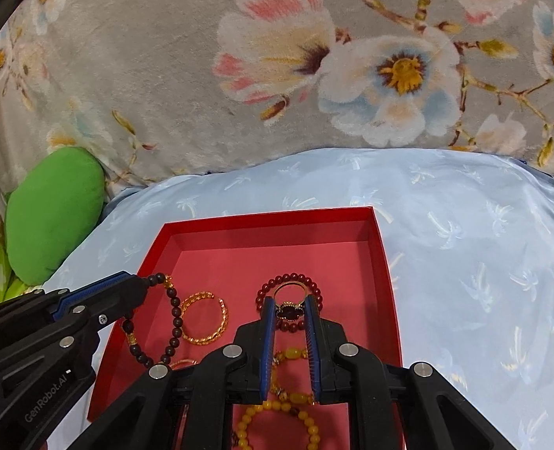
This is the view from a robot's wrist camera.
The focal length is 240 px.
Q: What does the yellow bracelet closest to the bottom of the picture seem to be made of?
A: It seems to be made of round yellow beads strung together.
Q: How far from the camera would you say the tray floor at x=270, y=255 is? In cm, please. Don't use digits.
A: twenty-seven centimetres
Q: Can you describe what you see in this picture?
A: Your dark gripper is over a red tray holding several bracelets, set on light blue patterned fabric with a green cushion and a floral fabric behind it.
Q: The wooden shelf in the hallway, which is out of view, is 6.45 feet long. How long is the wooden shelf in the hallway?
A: 6.45 feet
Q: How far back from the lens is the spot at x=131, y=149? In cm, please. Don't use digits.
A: forty-three centimetres
